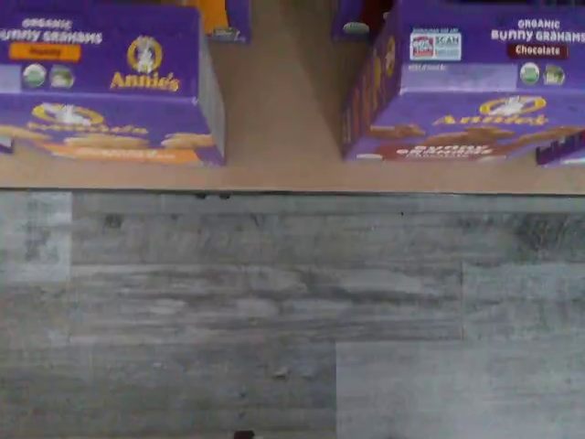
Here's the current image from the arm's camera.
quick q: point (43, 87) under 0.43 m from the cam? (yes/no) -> Yes.
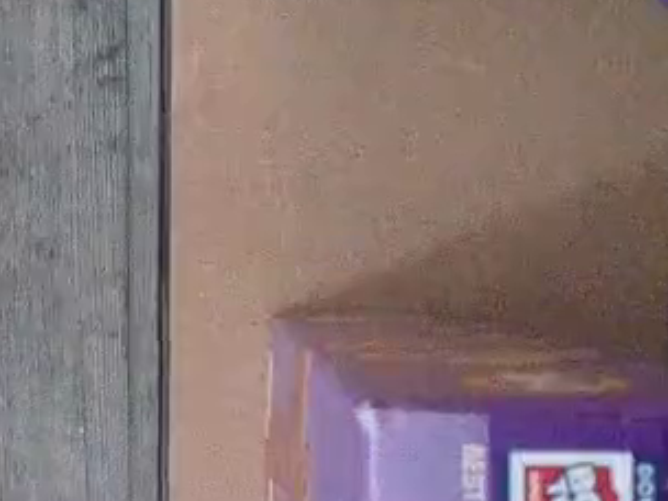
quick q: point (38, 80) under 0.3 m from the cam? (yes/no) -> No.
